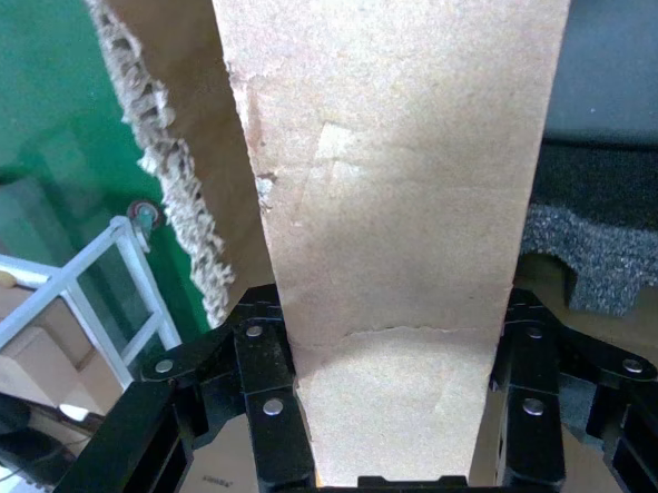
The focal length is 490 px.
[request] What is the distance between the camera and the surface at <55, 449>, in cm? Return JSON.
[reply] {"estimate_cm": 145.1}
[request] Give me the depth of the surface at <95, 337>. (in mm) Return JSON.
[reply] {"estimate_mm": 1200}
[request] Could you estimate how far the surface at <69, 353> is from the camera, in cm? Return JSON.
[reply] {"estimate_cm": 112.8}
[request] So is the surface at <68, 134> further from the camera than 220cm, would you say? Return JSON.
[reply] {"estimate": false}
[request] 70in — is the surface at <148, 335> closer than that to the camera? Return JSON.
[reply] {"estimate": true}
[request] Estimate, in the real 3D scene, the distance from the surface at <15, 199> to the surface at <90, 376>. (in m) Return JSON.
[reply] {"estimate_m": 0.759}
